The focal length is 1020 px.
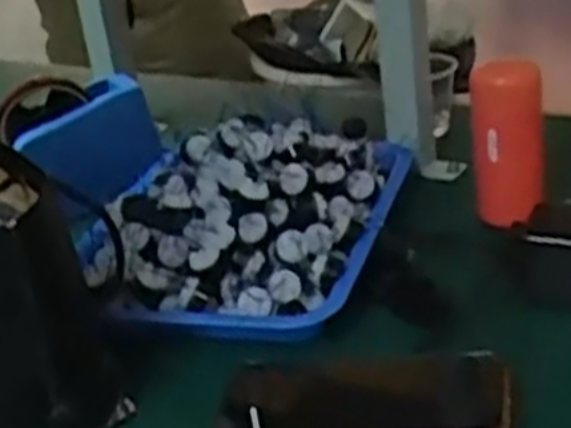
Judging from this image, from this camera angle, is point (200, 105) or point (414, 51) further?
point (200, 105)

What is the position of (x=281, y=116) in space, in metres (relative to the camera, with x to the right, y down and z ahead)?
(-0.003, -0.076, 0.793)

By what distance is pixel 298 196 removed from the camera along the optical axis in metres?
0.713

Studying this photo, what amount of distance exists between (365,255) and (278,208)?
0.248ft

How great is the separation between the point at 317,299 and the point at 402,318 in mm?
57

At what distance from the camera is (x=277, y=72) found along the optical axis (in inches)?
84.29

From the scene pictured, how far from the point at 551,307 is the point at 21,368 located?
0.341 meters

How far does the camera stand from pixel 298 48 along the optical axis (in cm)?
207.7

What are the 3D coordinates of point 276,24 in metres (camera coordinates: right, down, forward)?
(-0.020, -0.410, 2.213)

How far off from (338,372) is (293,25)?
1.681 metres

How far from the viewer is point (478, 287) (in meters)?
0.682

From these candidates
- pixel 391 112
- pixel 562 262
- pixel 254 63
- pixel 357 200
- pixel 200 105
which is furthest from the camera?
pixel 254 63

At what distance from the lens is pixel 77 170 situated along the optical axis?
80.3 cm

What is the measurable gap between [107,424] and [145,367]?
48mm

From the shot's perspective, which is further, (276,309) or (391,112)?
(391,112)

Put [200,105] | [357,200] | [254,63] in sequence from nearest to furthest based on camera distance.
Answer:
[357,200]
[200,105]
[254,63]

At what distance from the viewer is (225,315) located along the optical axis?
2.146ft

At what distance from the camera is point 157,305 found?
67.3 centimetres

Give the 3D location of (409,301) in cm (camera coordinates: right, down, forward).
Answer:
(8.3, 5.8, 67.9)

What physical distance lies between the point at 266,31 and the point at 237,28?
85mm

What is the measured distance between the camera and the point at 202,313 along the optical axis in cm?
65.8

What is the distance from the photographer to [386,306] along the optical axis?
2.246 feet
